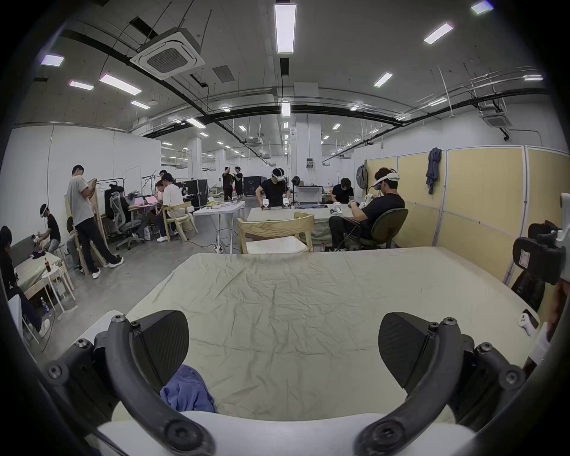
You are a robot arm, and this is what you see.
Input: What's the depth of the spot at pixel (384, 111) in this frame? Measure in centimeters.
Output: 556.5 centimeters.
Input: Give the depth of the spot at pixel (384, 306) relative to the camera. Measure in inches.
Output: 21.5 inches.
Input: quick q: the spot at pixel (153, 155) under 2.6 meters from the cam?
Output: No.
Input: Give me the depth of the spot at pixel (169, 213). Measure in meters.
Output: 2.616 meters.
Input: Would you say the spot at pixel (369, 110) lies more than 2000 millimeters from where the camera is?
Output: Yes.
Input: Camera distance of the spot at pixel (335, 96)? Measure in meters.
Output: 5.762 meters.
